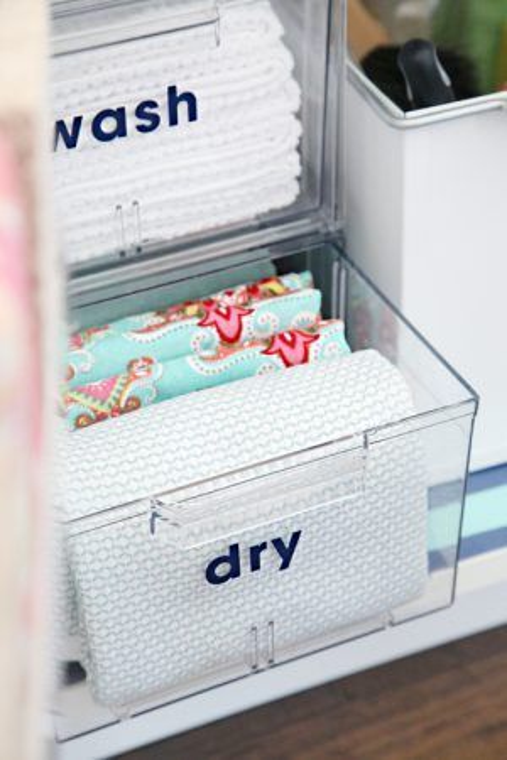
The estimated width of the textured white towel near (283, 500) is 0.9 feet.
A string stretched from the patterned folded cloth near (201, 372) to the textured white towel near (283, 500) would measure 0.5 feet.
